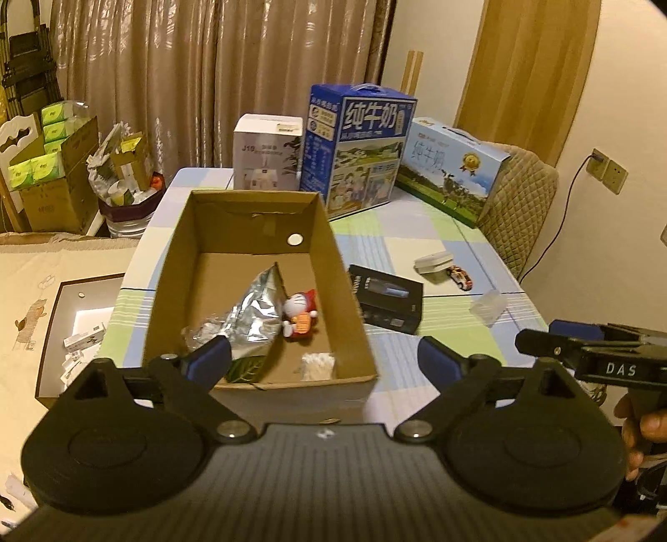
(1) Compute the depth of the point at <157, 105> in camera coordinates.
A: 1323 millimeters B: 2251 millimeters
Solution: A
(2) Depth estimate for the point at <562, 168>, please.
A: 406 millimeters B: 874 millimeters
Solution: B
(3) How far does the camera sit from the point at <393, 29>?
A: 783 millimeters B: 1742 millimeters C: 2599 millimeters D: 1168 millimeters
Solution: D
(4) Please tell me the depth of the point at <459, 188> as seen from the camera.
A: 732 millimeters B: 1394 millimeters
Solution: A
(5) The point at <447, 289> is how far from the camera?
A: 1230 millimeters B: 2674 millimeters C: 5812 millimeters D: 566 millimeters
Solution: D
